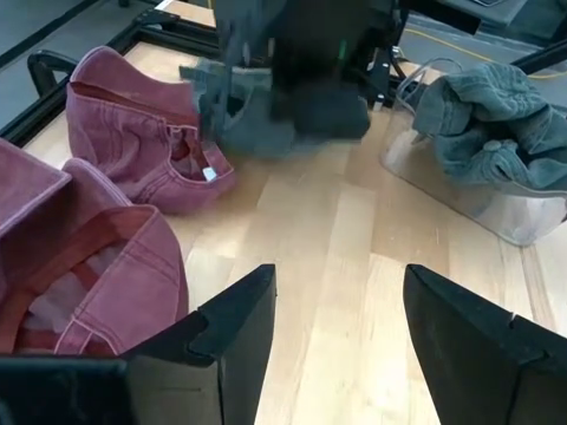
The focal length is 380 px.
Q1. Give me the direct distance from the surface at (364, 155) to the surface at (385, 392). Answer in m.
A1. I get 0.330 meters.

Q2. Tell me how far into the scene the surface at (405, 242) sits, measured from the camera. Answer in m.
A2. It's about 0.458 meters away.

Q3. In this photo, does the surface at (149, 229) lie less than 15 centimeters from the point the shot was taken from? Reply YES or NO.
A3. NO.

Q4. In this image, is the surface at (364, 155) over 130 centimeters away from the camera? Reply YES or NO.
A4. NO.

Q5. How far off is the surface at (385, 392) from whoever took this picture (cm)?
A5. Roughly 34.0 centimeters.

